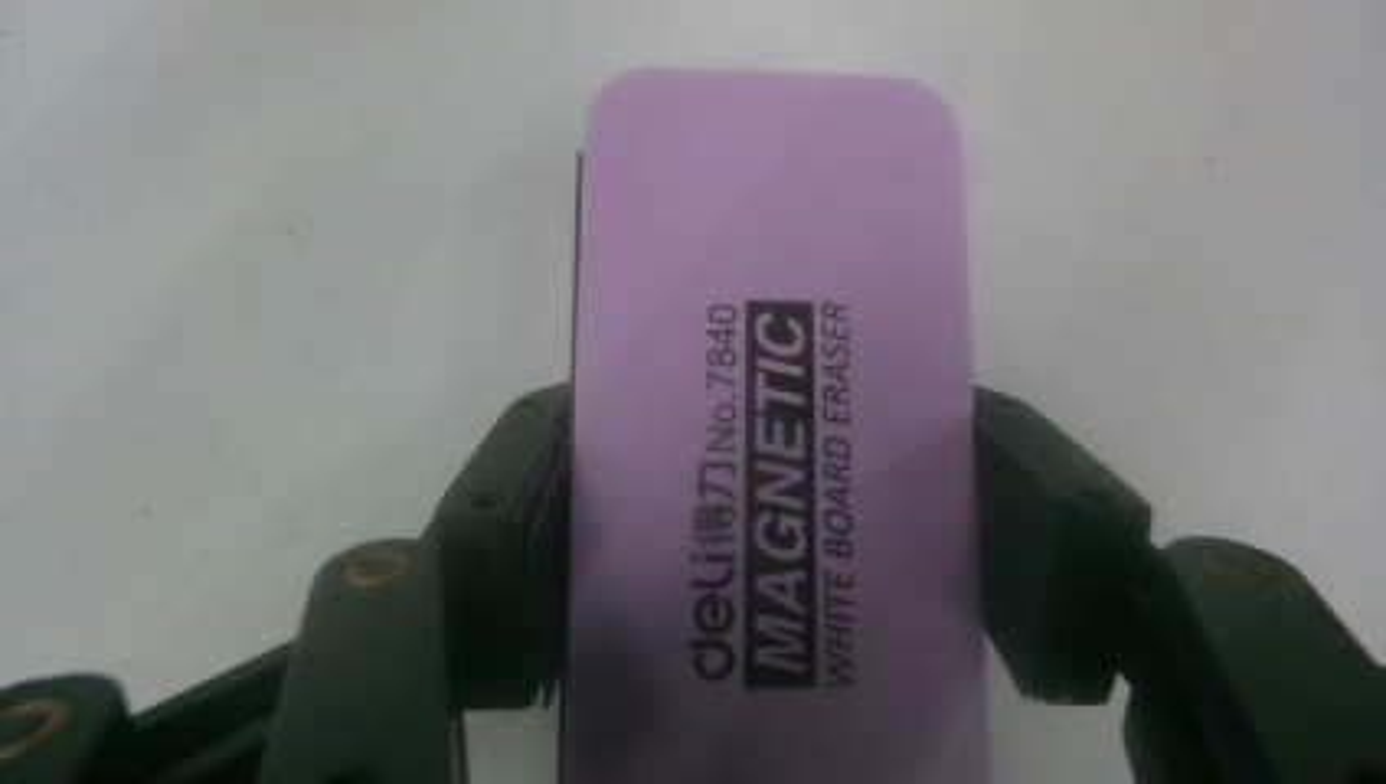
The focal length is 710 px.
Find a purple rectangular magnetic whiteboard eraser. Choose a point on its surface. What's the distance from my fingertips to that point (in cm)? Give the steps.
Where the fingertips would meet: pixel (757, 432), depth ≈ 11.2 cm
Purple rectangular magnetic whiteboard eraser: pixel (776, 619), depth ≈ 7.4 cm
Ahead = object depth - fingertip depth = 7.4 - 11.2 = -3.8 cm
Right of the fingertips ≈ -0.2 cm
Down from the fingertips ≈ 1.7 cm
Straight-line distance = √(ahead² + right² + down²) = √((-3.8)² + (-0.2)² + 1.7²) = 4.2 cm
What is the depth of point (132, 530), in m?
0.107
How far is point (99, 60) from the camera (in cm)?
11.6
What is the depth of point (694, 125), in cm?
8.1
